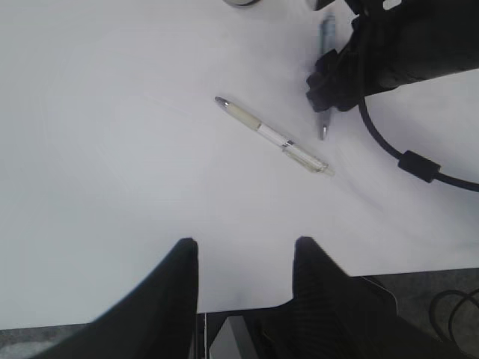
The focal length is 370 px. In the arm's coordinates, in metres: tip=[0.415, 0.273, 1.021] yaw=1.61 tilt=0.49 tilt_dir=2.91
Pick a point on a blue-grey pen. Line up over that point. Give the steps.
Blue-grey pen: pixel (328, 25)
Where the gripper would land: (206, 224)
Error right in the image ≈ 0.129 m
Error up in the image ≈ 0.217 m
Image right, in the arm's axes = (cos(yaw), sin(yaw)) = (cos(1.61), sin(1.61)) = (-0.039, 0.999)
Image up, in the arm's axes = (-sin(yaw), cos(yaw)) = (-0.999, -0.039)
Move = error right × image right + error up × image up = 0.129 × (-0.039, 0.999) + 0.217 × (-0.999, -0.039) = (-0.222, 0.120) m
New position = tip + move = (0.415, 0.273) + (-0.222, 0.120) = (0.193, 0.393) m
Distance to move = √((-0.222)² + 0.120²) = 0.252 m
Lined up before moving (within 0.02 m)? 0.252 ≥ 0.02, so no
